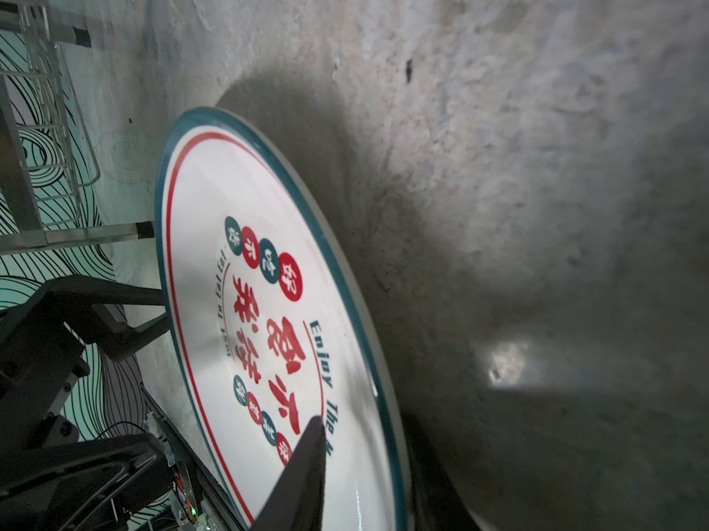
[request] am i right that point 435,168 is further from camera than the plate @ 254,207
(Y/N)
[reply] N
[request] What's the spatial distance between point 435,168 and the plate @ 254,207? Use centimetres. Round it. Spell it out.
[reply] eight centimetres
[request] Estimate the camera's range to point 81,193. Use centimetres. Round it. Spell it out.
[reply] sixty-five centimetres
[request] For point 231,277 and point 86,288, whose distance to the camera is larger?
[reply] point 86,288
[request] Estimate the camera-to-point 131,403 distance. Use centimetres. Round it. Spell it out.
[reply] sixty-seven centimetres
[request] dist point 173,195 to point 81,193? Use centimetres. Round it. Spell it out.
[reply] seventy centimetres
